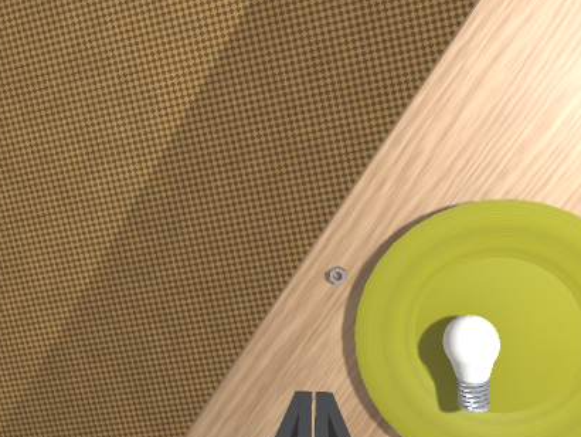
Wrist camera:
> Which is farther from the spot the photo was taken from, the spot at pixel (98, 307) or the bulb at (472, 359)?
The spot at pixel (98, 307).
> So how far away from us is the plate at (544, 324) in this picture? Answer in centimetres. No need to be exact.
46 centimetres.
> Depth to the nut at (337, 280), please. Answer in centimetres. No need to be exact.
49 centimetres.
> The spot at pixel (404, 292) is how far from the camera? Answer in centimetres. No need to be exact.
47 centimetres.
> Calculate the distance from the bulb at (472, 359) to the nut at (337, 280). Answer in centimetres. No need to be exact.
12 centimetres.
